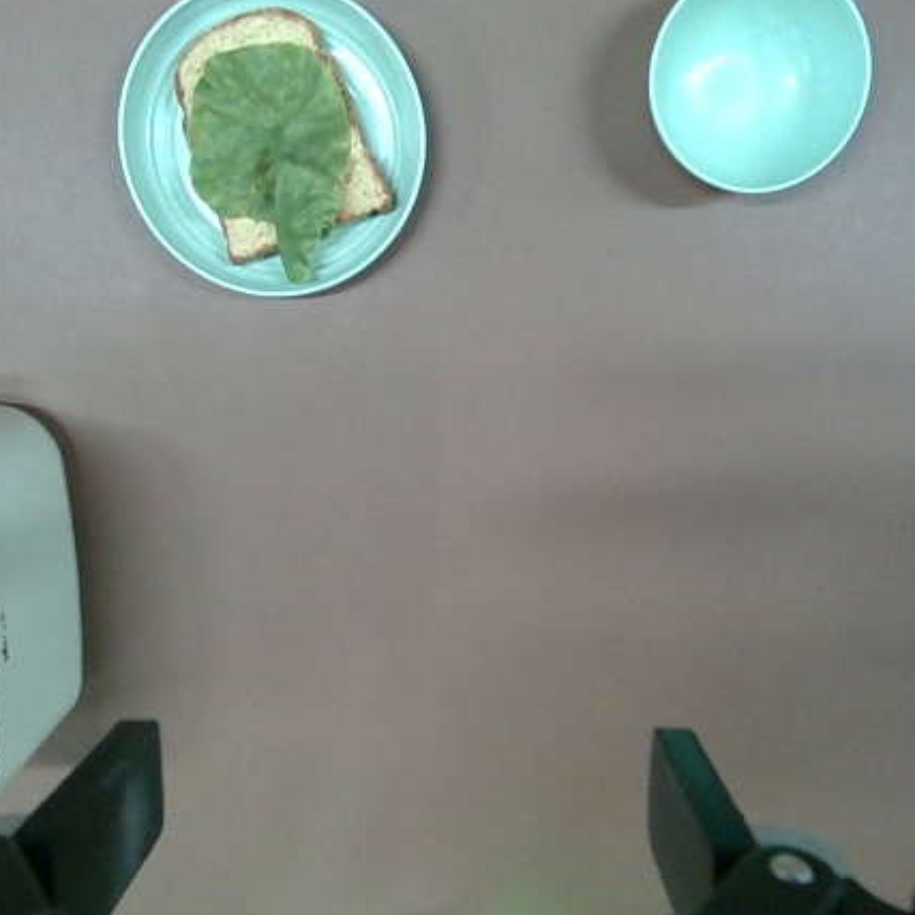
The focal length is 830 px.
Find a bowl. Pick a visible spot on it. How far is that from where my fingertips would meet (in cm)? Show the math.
Where the fingertips would meet: pixel (406, 773), depth ≈ 16.4 cm
Bowl: pixel (759, 76), depth ≈ 54.3 cm
Forward = object depth - fingertip depth = 54.3 - 16.4 = 37.9 cm
Right of the fingertips ≈ 20.8 cm
Down from the fingertips ≈ -31.4 cm
Distance = √(forward² + right² + down²) = √(37.9² + 20.8² + (-31.4)²) = 53.4 cm
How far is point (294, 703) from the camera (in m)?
0.650
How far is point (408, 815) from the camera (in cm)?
67.1
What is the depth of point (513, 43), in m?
0.546
